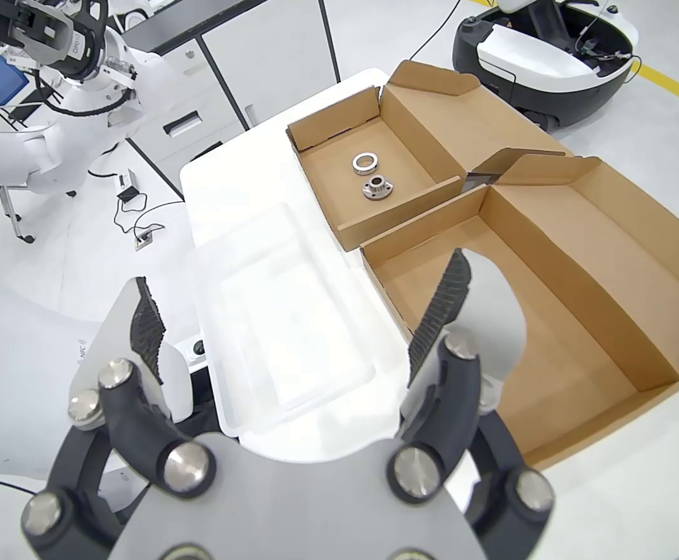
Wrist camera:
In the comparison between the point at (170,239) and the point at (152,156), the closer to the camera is the point at (152,156).
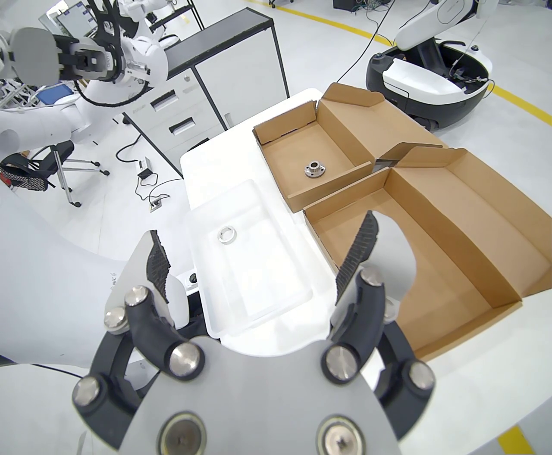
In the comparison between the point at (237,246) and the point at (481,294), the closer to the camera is the point at (481,294).
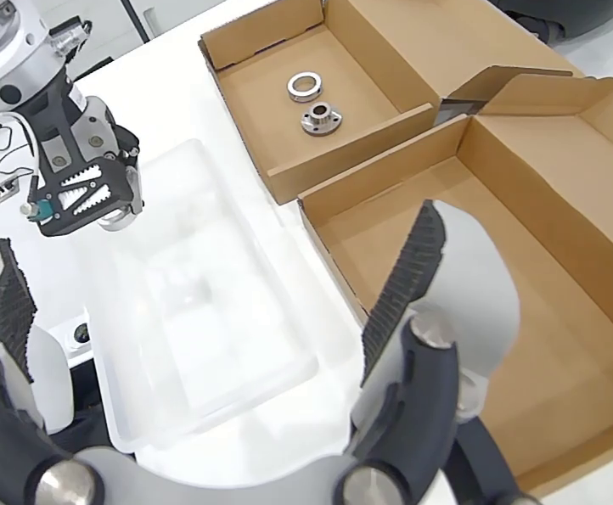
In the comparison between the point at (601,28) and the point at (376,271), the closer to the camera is the point at (376,271).
